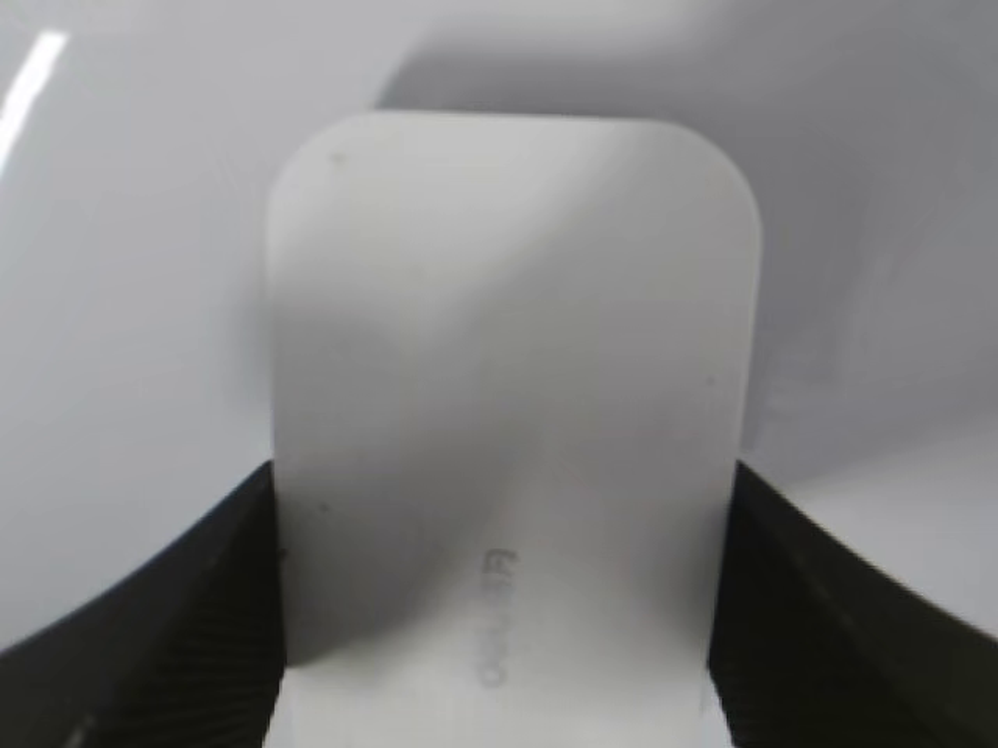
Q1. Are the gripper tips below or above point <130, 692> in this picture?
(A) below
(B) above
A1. B

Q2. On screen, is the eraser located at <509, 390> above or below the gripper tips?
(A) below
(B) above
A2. B

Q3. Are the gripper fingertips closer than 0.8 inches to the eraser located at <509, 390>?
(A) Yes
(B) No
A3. B

